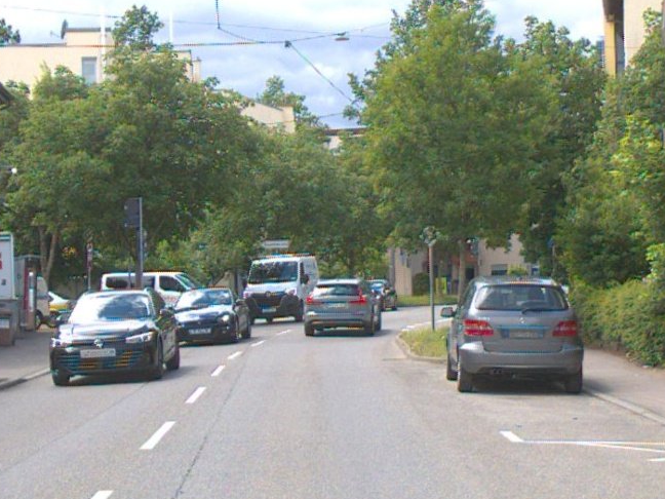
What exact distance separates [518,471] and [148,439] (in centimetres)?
419

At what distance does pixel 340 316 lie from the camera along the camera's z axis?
43388mm

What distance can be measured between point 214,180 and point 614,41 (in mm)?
16821

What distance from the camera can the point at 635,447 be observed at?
1511cm

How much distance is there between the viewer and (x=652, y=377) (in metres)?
24.4

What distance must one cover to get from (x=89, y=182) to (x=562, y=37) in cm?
1816

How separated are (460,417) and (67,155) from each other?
1576 inches

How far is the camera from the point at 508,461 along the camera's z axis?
45.3 feet

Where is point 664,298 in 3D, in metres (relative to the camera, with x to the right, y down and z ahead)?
(5.48, 0.78, 27.37)

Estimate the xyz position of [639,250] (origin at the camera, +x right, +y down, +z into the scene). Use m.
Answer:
(6.19, 0.01, 33.36)

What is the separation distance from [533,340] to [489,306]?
0.75m

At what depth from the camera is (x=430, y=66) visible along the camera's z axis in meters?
34.0

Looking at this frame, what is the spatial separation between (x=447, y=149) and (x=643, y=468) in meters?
21.1

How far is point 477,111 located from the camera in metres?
35.9

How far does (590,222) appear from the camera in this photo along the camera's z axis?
3389 cm

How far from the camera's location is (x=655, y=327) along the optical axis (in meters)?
27.5

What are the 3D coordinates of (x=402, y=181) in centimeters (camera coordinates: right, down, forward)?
(146, -133, 3432)

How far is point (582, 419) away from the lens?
18137mm
